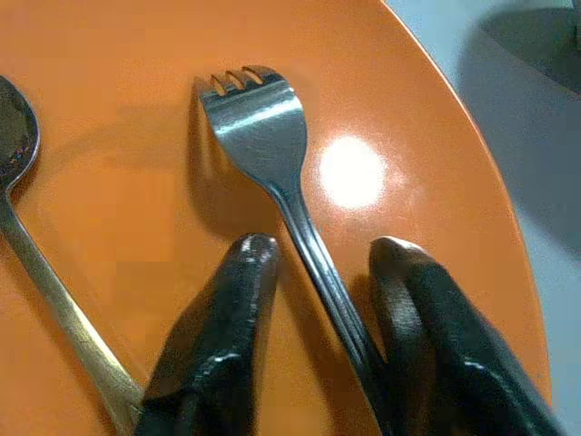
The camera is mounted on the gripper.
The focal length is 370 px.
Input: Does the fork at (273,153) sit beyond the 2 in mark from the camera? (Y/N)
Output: Y
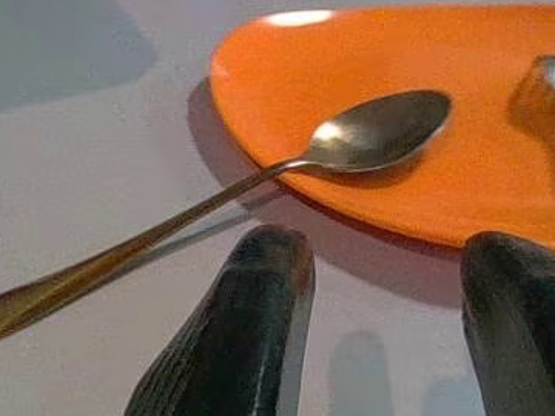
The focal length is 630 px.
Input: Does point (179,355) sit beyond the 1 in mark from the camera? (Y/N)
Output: Y
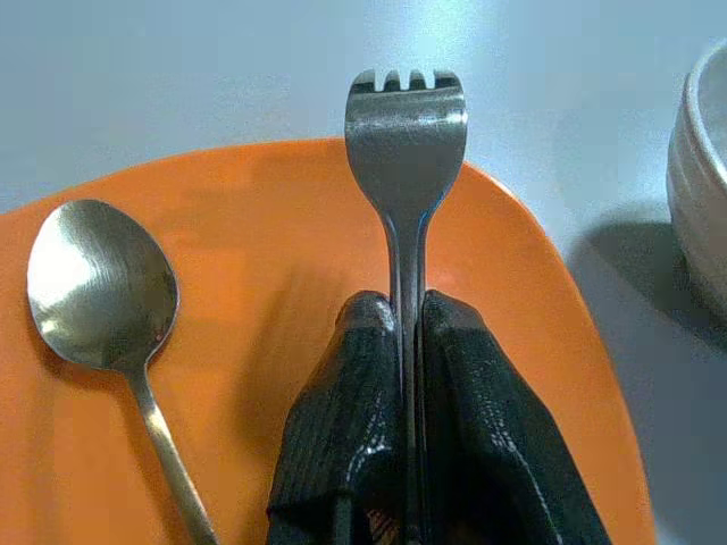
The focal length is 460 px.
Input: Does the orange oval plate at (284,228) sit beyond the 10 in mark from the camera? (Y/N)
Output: N
